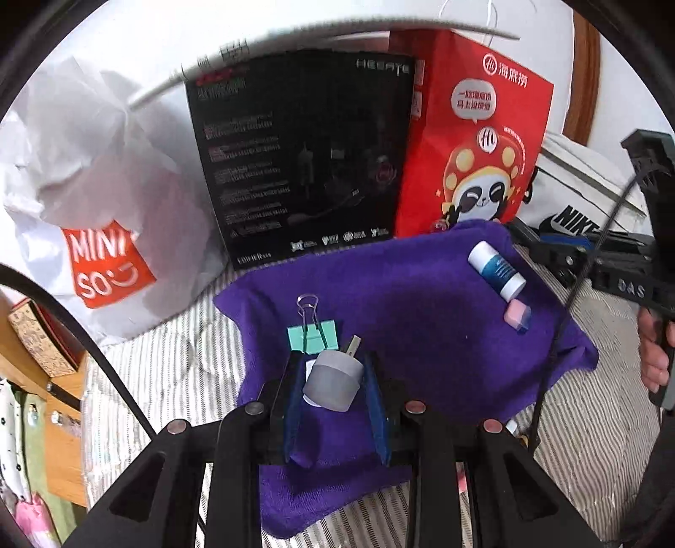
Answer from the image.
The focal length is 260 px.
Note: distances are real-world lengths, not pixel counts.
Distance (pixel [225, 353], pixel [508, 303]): 0.317 metres
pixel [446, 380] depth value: 0.206 metres
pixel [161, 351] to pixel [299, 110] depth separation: 0.044 metres
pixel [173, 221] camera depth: 0.185 metres
